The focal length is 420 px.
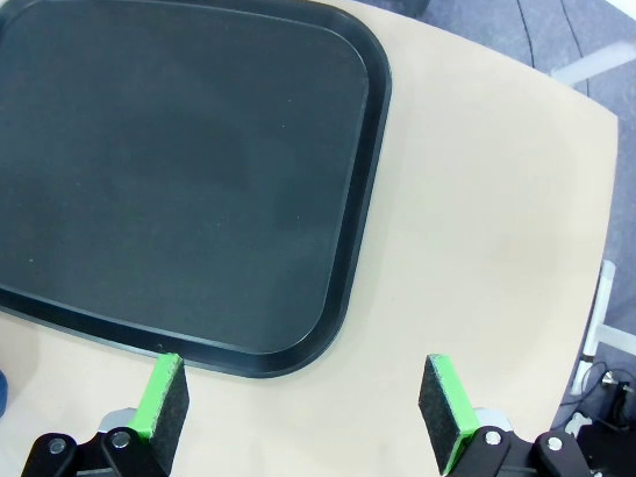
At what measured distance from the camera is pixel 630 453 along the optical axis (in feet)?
3.386

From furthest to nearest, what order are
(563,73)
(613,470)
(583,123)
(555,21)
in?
(555,21), (613,470), (563,73), (583,123)

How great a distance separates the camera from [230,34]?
0.913ft

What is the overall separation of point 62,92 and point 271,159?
0.571ft

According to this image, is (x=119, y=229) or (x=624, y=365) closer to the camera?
(x=119, y=229)

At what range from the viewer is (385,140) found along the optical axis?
29.8 centimetres

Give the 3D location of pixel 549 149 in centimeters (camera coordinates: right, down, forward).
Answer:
(19.5, -7.5, 31.3)

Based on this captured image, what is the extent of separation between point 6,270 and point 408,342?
322 millimetres

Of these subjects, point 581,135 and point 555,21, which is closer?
point 581,135

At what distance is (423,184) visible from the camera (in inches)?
11.90

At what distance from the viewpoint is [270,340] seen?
291 mm

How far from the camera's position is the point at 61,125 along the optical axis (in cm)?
26.8

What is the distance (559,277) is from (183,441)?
1.112ft

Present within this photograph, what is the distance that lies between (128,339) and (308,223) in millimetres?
154

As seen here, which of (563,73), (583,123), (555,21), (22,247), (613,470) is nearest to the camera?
(22,247)

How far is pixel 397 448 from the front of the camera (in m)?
0.311

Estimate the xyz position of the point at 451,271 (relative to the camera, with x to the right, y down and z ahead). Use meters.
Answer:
(0.101, 0.025, 0.308)

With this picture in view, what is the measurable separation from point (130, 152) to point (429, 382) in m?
0.250

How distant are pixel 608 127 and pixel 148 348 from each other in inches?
17.17

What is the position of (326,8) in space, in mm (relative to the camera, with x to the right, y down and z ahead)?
(6, -168, 276)

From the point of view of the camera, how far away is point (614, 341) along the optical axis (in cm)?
114.1

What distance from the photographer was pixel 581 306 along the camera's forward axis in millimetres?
324

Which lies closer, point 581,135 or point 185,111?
point 185,111
